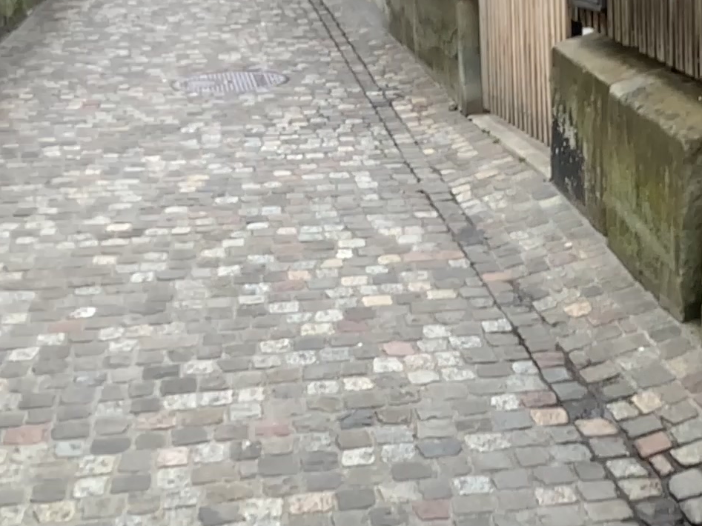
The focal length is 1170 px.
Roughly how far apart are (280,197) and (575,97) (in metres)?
1.34

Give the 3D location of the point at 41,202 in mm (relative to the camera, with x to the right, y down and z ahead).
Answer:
(-1308, -255, 5063)

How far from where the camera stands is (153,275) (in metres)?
4.20

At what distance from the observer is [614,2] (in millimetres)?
4095

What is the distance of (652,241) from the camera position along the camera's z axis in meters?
3.62

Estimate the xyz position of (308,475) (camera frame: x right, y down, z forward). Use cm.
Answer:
(-10, 51, 282)

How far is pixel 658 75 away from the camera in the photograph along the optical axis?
3.81 metres

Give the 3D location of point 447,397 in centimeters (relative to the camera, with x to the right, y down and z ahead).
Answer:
(26, 37, 318)

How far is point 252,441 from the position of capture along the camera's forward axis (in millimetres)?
3000

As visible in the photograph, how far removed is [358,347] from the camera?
353 cm

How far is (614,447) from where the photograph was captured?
2.85m

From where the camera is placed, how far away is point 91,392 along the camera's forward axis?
131 inches

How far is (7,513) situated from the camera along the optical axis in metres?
2.74
